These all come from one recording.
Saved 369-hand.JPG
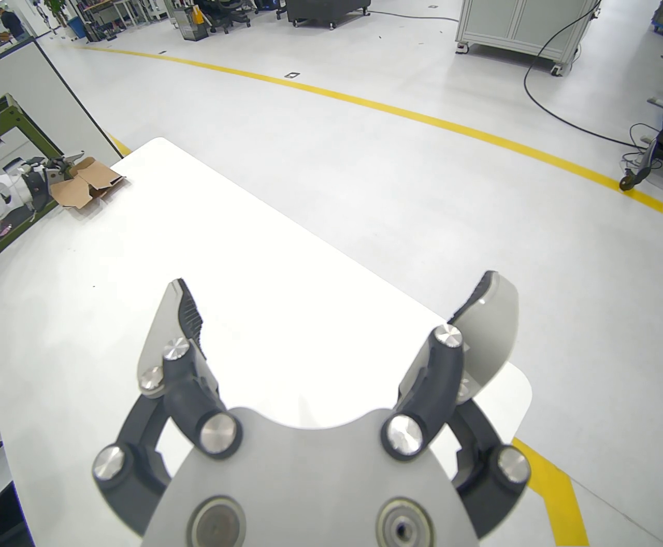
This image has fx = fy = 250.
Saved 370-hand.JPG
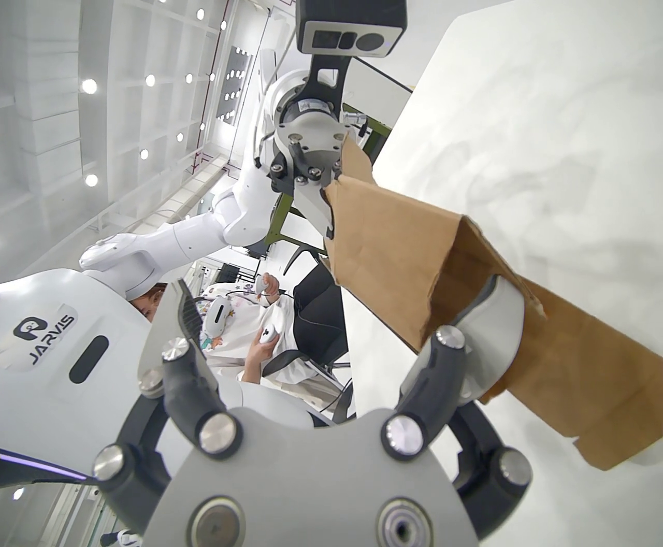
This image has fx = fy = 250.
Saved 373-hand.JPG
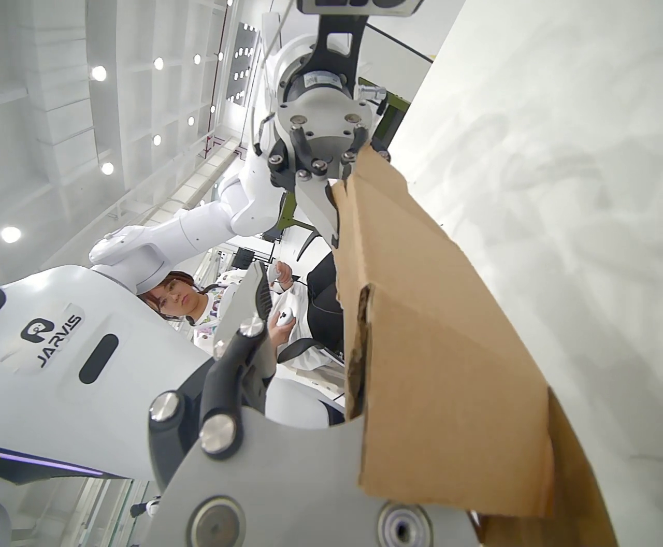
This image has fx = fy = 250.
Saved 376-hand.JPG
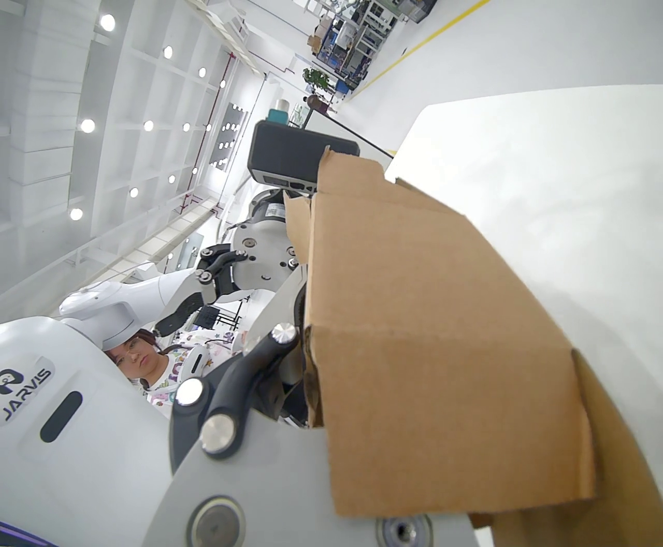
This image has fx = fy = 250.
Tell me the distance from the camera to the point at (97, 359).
36cm
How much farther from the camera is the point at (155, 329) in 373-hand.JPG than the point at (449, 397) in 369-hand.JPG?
33cm
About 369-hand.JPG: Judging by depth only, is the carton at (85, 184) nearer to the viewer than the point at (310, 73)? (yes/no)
Yes
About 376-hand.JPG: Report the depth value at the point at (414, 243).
9cm
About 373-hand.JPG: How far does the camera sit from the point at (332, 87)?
19cm
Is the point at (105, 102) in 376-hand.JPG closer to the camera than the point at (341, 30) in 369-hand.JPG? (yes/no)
No
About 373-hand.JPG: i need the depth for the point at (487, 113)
31cm
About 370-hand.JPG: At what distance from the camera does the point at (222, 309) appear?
97cm
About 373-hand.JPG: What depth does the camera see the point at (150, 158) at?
493cm
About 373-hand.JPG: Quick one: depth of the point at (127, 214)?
482cm
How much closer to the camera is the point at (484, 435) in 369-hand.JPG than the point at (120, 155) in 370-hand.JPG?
429cm
